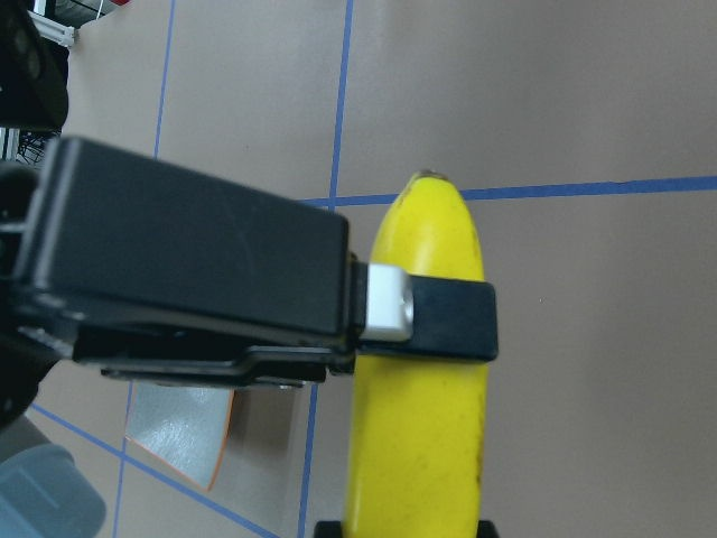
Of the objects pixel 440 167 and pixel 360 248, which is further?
pixel 360 248

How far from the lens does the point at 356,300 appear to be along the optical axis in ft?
0.393

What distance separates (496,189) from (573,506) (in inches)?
10.63

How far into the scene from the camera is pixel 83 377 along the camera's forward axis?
0.944m

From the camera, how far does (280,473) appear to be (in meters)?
0.609

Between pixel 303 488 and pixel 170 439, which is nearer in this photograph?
pixel 303 488

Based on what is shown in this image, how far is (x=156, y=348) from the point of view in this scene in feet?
0.393

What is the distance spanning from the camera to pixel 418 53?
540mm

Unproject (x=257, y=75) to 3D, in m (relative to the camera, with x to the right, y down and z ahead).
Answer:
(-0.139, -0.262, 0.707)

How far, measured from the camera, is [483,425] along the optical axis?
0.462 feet

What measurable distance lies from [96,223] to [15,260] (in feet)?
0.089

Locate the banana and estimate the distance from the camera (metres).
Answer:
(420, 426), 0.135 metres

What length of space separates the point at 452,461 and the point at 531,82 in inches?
16.17

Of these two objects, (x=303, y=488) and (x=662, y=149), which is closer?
(x=662, y=149)

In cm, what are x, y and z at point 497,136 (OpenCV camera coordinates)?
(12.8, -12.1, 47.5)

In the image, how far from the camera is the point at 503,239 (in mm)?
463

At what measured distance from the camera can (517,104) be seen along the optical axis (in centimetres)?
46.6

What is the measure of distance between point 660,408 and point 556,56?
299 millimetres
